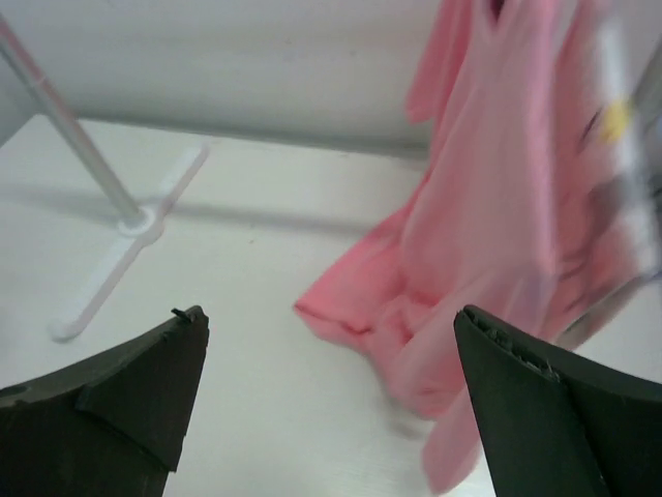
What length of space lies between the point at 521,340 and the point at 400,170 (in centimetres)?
54.6

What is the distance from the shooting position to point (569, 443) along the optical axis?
0.077m

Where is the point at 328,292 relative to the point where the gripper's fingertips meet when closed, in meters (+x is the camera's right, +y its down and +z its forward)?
(-0.008, 0.029, 0.367)

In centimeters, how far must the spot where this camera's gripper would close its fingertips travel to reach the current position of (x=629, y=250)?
17.5

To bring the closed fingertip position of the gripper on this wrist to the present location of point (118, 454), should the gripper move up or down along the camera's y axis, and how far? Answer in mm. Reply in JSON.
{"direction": "down", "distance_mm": 20}

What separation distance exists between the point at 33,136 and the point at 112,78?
19.1cm

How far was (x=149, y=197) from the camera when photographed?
24.23 inches

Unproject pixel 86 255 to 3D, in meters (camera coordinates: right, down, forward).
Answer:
(-0.362, 0.006, 0.584)

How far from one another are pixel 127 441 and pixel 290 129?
694 millimetres

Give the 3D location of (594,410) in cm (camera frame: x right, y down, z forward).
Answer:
(4.5, 2.8, 7.0)

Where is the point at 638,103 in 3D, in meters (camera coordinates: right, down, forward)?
(0.218, -0.107, 0.290)

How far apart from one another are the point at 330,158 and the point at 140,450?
0.595 m

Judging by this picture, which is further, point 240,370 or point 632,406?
point 240,370

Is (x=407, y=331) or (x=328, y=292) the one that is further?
(x=328, y=292)

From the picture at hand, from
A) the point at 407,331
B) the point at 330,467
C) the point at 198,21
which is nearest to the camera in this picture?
the point at 330,467

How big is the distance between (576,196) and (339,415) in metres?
0.309

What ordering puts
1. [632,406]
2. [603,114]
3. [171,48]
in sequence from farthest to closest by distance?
[171,48] → [603,114] → [632,406]

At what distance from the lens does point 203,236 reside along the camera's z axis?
1.926ft

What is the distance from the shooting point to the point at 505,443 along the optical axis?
0.349 ft

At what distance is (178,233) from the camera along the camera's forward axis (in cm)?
59.4

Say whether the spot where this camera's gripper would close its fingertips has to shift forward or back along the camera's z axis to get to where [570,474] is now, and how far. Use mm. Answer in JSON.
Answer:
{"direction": "back", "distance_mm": 72}

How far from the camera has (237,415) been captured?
1.440ft

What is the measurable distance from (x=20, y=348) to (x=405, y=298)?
1.595 ft

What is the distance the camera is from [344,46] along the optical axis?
1.926 feet

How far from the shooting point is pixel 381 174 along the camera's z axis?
62.7cm

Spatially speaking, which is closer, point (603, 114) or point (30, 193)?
point (603, 114)

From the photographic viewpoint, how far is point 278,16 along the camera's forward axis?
577 millimetres
